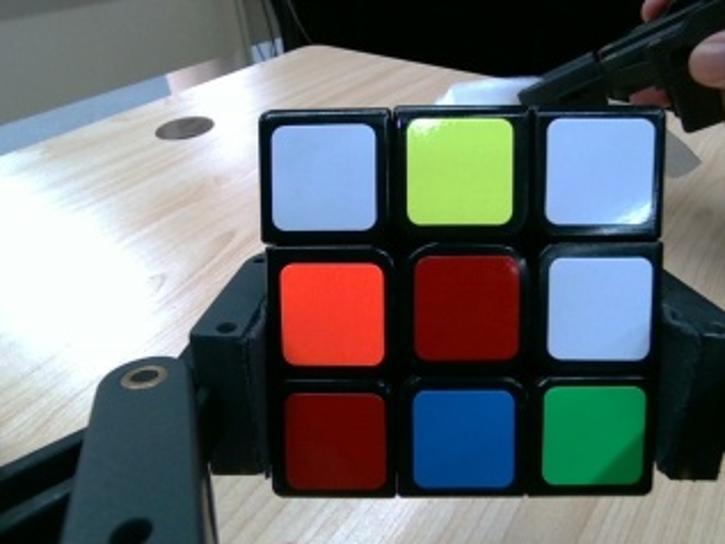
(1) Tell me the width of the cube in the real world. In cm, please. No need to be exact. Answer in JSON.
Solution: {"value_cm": 6}
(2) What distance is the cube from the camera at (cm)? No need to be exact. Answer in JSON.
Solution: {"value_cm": 8}
